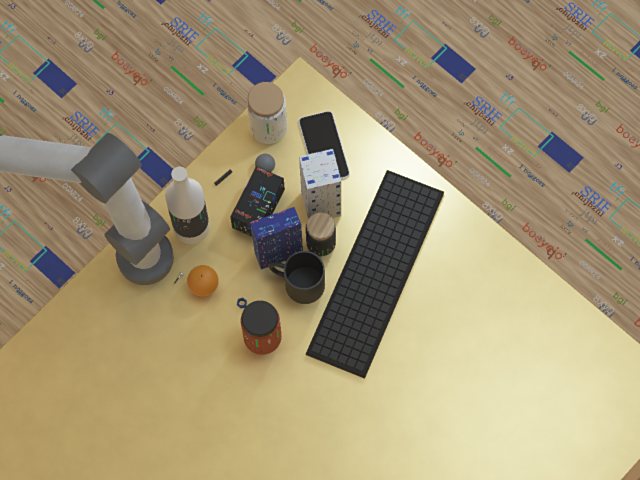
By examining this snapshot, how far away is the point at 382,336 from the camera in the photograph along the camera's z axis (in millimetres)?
3799

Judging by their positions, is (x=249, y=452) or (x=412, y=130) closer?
(x=249, y=452)

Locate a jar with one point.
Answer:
[267, 113]

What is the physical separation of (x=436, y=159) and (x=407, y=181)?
815mm

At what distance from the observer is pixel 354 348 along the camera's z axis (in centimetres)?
378.9

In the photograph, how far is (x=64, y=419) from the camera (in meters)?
3.763

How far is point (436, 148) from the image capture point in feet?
15.483

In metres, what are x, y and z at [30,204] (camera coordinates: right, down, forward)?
(-0.723, -0.089, 4.684)

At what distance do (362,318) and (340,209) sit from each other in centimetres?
23.3

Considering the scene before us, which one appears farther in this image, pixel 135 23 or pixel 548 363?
pixel 135 23

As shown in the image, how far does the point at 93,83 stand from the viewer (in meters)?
4.792

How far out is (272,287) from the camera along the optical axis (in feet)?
12.631

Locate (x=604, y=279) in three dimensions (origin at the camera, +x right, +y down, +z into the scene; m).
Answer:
(0.697, 0.097, 4.598)

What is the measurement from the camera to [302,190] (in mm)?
3864

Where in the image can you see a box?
(321, 183)

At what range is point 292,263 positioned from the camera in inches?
150.02

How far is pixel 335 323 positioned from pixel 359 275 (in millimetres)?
114

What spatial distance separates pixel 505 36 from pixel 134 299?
144.9 centimetres
